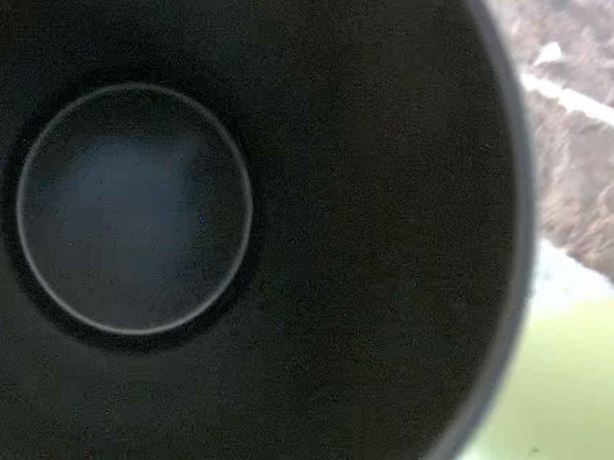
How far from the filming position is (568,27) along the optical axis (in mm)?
220

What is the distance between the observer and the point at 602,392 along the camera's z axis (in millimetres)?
127

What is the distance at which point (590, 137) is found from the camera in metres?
0.221

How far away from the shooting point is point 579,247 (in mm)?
216

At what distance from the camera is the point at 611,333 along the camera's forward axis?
5.35 inches
